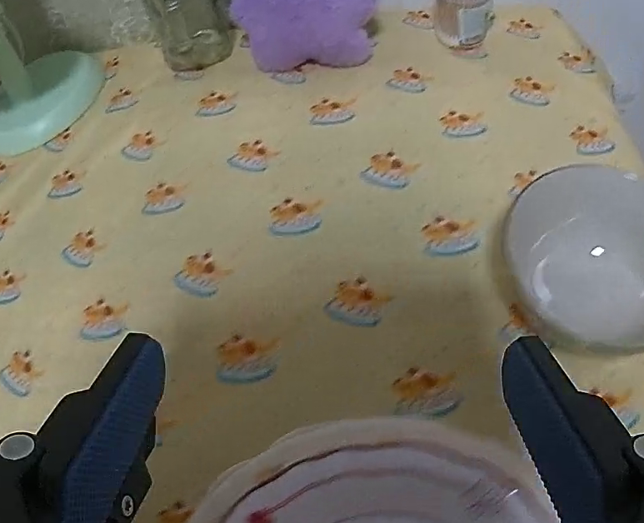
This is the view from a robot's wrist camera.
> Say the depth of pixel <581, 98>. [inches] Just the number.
16.3
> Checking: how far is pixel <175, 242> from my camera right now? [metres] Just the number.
0.386
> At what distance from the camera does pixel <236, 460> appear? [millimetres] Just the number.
290
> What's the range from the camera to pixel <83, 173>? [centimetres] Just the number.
44.5
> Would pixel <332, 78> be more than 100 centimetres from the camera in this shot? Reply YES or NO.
NO
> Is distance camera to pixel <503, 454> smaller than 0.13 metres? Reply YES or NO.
NO
